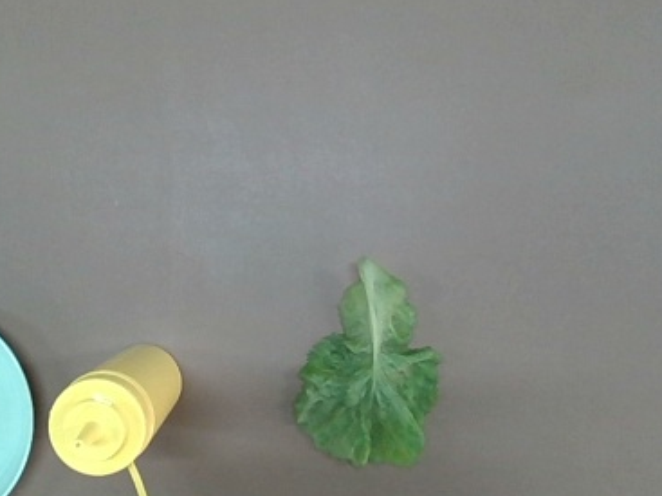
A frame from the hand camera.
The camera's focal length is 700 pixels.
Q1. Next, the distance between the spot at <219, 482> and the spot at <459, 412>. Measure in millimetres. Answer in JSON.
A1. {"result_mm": 213}

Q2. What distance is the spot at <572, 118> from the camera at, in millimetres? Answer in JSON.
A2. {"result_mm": 613}

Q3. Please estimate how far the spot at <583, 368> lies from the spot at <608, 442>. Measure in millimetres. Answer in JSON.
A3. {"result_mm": 66}

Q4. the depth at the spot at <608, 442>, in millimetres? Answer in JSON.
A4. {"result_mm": 610}

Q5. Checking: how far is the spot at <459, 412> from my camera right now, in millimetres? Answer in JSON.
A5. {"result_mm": 601}

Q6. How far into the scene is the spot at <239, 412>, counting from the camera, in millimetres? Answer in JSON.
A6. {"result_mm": 586}

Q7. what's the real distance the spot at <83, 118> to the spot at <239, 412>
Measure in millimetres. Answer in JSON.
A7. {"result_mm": 284}

